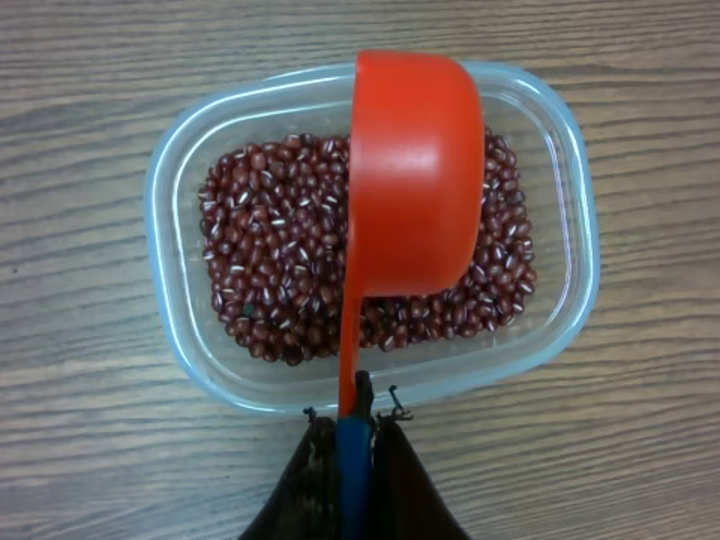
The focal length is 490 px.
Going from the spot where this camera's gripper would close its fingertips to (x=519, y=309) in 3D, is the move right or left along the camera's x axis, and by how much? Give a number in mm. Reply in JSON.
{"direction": "right", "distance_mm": 65}

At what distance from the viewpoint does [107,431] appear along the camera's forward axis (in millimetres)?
231

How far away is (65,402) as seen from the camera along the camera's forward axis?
0.23 m

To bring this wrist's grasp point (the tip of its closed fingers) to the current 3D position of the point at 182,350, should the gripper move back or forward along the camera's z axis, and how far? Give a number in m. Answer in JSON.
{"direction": "forward", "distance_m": 0.067}

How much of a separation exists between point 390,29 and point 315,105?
9.9 cm

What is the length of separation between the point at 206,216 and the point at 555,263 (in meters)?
0.14

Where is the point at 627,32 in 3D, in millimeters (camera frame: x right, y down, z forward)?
(145, -128, 257)

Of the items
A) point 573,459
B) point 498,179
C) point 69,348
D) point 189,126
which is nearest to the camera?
point 189,126

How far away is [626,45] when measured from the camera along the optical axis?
257 millimetres

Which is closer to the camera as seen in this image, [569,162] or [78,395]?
[569,162]

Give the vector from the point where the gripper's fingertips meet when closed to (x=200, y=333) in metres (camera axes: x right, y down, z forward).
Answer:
(-0.057, -0.012, 0.074)

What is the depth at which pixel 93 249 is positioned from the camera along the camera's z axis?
22.8 centimetres

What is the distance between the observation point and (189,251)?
0.17 metres

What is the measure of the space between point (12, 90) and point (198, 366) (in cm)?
16.5

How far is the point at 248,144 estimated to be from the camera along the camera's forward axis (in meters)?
0.19

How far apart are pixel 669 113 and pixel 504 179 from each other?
0.13 metres

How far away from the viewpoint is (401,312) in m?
0.20

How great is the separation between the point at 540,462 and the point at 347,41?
9.44 inches

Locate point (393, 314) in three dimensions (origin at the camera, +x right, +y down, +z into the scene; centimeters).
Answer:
(1.4, 1.9, 20.5)

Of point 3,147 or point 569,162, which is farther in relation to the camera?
point 3,147

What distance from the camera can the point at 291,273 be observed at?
195 millimetres

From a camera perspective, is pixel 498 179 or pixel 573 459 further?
pixel 573 459

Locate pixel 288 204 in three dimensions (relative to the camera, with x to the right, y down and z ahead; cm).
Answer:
(-2.8, -2.6, 19.4)

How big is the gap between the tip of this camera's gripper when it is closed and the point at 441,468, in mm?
175

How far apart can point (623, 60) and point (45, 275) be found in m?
0.31

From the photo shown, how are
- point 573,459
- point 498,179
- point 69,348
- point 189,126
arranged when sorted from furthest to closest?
point 573,459
point 69,348
point 498,179
point 189,126

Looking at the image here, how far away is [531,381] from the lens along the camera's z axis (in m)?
0.26
